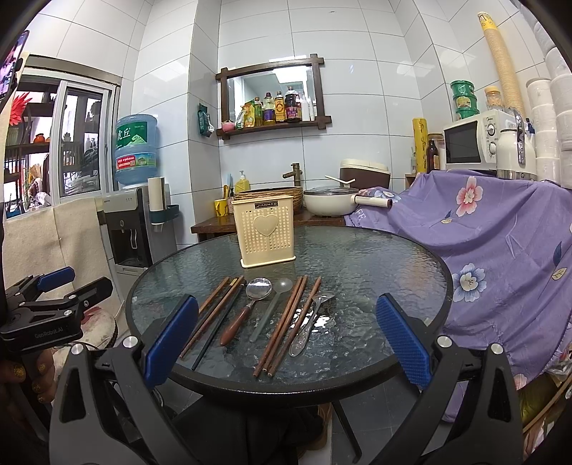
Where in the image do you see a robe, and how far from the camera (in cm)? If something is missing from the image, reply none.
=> none
Less than 52 cm from the camera: is that where the brown wooden handle at (247, 308) is? Answer yes or no. If something is missing from the image, reply none.
=> yes
Give the pixel coordinates of a cream perforated holder. If something is missing from the image, reply none.
=> (265, 233)
